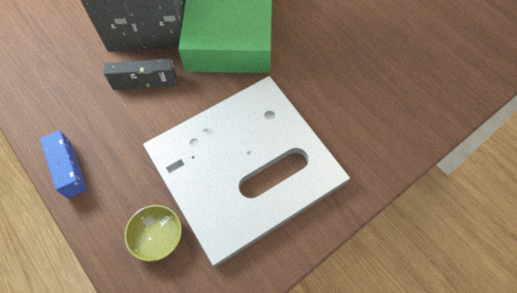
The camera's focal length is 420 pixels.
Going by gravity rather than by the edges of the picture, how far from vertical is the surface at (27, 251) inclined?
90 degrees
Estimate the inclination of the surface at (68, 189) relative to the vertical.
0 degrees
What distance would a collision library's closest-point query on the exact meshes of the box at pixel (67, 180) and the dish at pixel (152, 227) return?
3 inches
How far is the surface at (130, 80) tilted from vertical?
0 degrees
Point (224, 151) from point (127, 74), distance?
7 inches
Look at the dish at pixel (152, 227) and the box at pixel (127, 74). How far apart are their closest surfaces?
7 inches
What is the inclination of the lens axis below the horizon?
64 degrees
